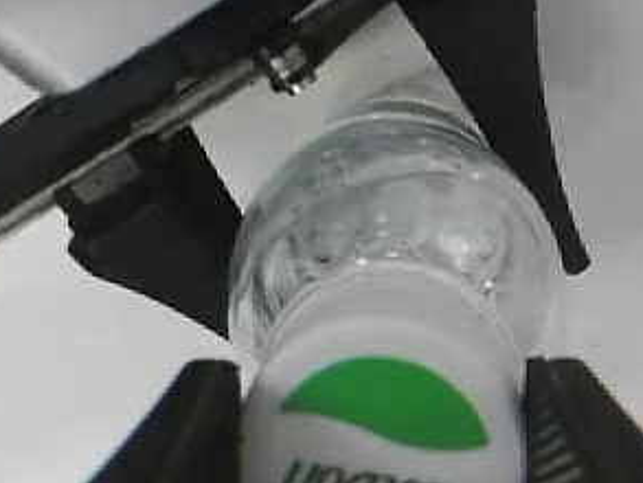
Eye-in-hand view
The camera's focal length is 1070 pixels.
What's farther from the viewpoint: the surface at (339, 95) or the white cap near (380, 466)?
=> surface at (339, 95)
What distance separates the surface at (332, 93) from the camera (inches)? Just the number.
=> 11.2
The surface at (99, 268) vs the surface at (369, 220): how much deeper into the scene is the first (inches)? Just the number.
=> 1.6
How far is the surface at (339, 95) located from the white cap near (380, 466) (inches)? Just the number.
=> 7.3
Length of the straight line joining the surface at (444, 332) and the surface at (317, 424) (inches)? Just the number.
=> 0.6
distance from camera to the surface at (231, 3) (inches)? Just the number.
=> 7.0
How far is it from the surface at (231, 3) over to the surface at (332, 93) (inches)? Just the number.
=> 4.3
